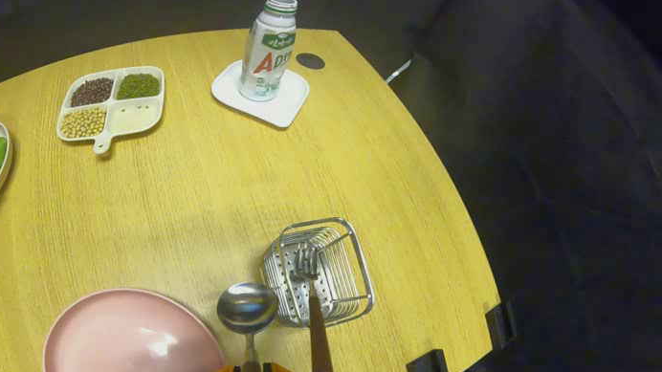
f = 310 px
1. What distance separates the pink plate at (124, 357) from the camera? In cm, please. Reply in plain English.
Looking through the camera, the pink plate at (124, 357) is about 20.9 cm away.
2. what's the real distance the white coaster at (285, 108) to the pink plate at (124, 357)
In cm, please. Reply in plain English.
The white coaster at (285, 108) and the pink plate at (124, 357) are 43.8 cm apart.
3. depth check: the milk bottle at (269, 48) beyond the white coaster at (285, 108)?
no
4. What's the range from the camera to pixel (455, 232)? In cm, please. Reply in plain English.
The distance between the lens and pixel (455, 232) is 47.1 cm.
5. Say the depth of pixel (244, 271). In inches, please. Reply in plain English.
Pixel (244, 271) lies at roughly 12.4 in from the camera.
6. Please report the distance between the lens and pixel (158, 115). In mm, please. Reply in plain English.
The distance from the camera to pixel (158, 115) is 373 mm.
